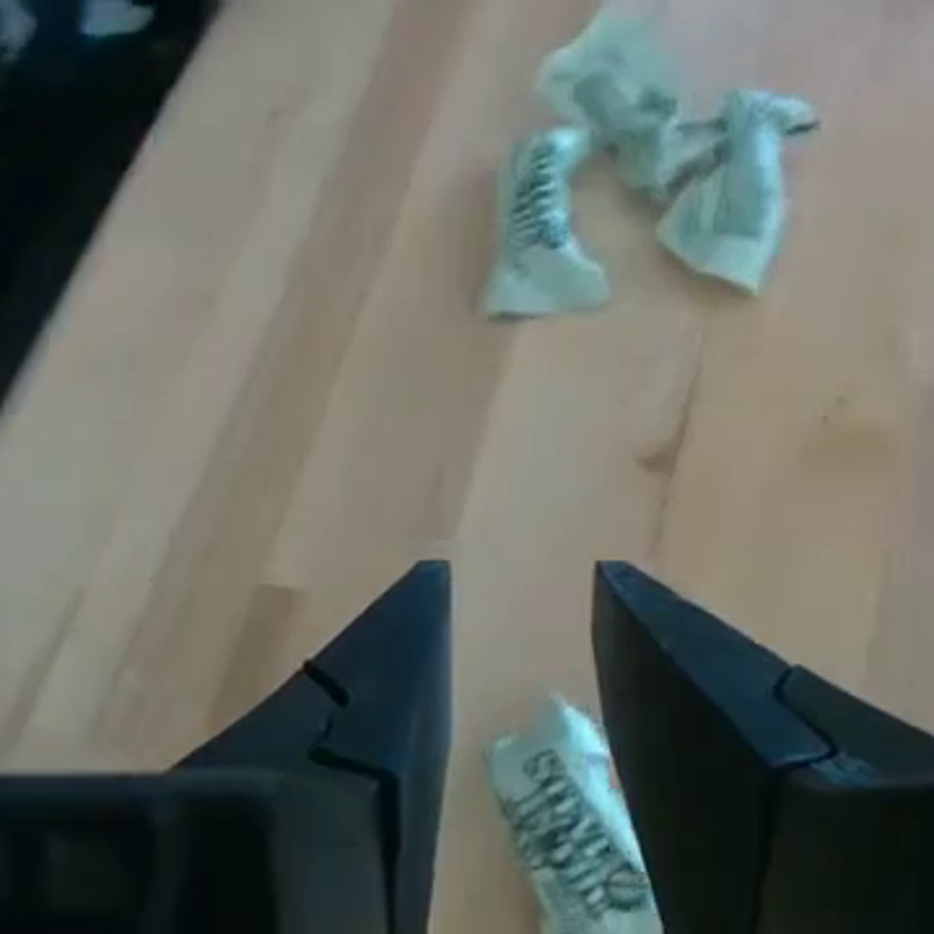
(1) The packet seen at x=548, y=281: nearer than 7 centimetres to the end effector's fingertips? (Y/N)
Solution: N
